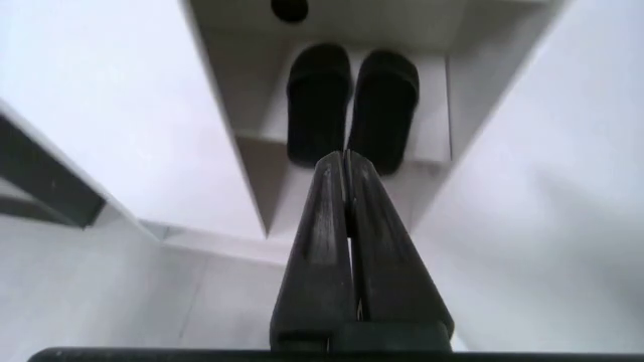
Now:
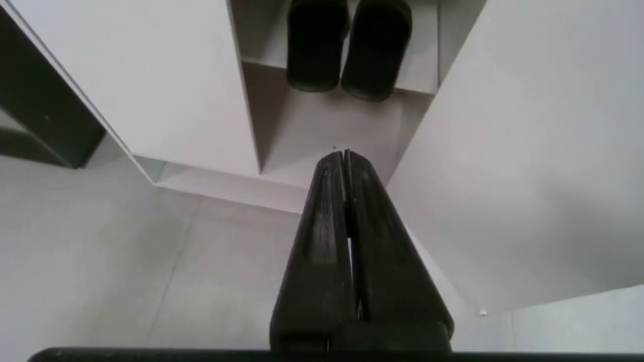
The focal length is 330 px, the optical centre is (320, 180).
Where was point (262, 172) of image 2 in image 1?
[267, 236]
